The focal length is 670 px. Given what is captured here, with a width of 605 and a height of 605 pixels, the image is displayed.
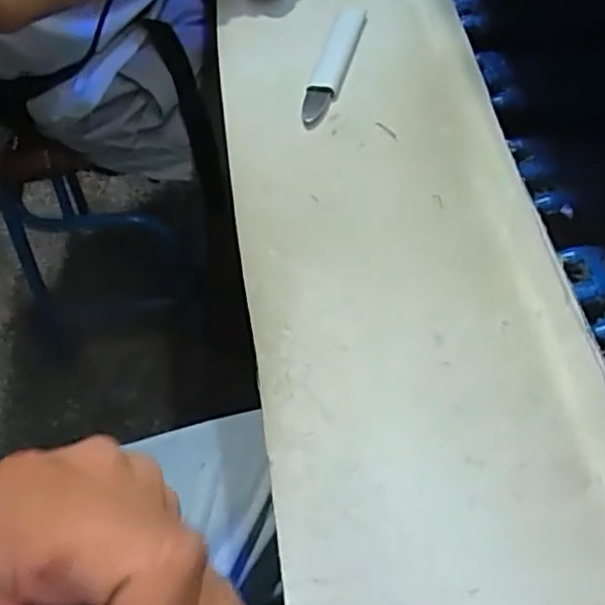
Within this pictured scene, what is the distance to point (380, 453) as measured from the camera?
43.3cm

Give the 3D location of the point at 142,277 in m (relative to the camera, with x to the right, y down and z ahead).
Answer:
(-0.330, -0.056, 1.410)

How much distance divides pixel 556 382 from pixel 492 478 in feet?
0.268

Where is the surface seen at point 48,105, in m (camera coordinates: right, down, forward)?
(-0.310, -0.242, 0.817)

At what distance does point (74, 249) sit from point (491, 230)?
1128 millimetres

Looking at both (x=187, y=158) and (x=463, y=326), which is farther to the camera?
(x=187, y=158)

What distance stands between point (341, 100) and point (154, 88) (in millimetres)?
309

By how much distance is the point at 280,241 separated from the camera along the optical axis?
20.60 inches

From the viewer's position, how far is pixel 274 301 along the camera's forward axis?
49.1 centimetres

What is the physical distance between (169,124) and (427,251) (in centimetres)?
45.4

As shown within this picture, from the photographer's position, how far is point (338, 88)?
60.0 centimetres

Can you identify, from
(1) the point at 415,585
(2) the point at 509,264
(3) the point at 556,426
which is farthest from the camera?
(2) the point at 509,264

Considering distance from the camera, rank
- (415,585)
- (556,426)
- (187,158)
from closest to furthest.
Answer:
1. (415,585)
2. (556,426)
3. (187,158)

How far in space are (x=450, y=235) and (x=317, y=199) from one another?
11.1 centimetres

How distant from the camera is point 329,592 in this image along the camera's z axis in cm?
39.2

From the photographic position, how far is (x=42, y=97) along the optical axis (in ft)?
2.644

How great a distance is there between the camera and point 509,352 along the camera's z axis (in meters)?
0.462

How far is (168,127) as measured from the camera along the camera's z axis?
2.732ft

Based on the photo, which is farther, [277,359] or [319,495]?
[277,359]

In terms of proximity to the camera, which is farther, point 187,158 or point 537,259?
point 187,158

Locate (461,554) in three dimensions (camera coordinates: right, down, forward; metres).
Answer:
(0.092, 0.143, 0.397)

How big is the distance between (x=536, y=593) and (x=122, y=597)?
11.67 inches

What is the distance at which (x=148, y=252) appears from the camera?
1390 millimetres
